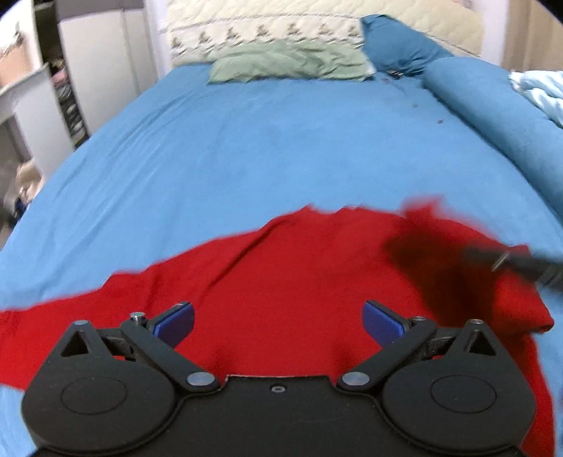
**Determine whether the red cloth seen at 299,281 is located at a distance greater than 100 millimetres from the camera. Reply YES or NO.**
YES

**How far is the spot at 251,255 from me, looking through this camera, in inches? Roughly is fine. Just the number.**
11

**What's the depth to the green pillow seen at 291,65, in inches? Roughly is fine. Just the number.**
31

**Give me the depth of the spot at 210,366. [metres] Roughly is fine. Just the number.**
0.20

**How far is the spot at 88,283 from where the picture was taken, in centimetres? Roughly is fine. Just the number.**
26

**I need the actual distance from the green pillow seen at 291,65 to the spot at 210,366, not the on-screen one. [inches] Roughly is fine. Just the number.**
38

